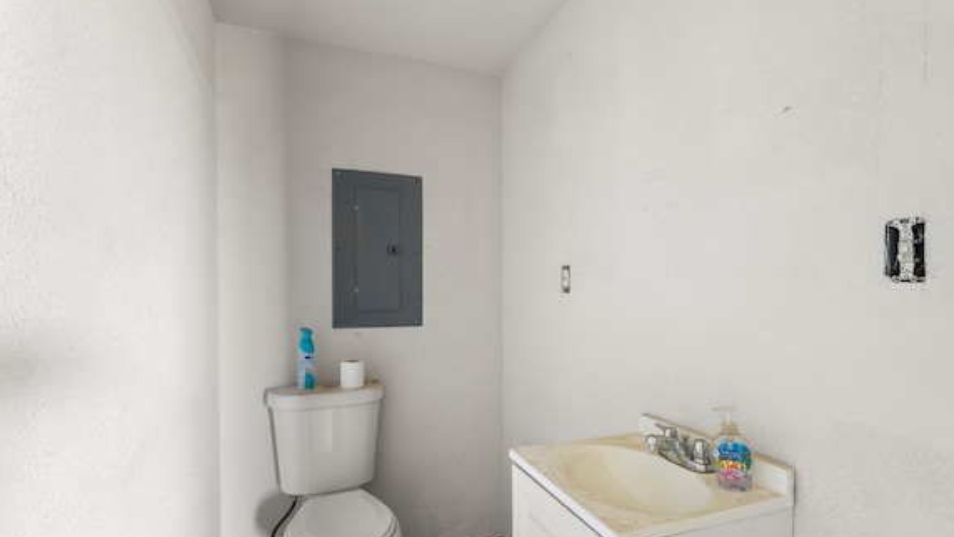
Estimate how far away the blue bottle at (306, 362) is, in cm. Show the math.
Opposite edges: (306, 327), (306, 390)
Physical size ≈ 25.3 cm
Size in the image = 390 - 327 = 63 px
Focal length ≈ 500 px
Distance = focal length · physical size / size in the image = 500 · 25.3 / 63 = 200.8 cm
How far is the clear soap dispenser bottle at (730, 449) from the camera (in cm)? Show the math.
Opposite edges: (733, 409), (733, 490)
Physical size ≈ 17.0 cm
Size in the image = 490 - 409 = 81 px
Distance = focal length · physical size / size in the image = 500 · 17.0 / 81 = 104.9 cm
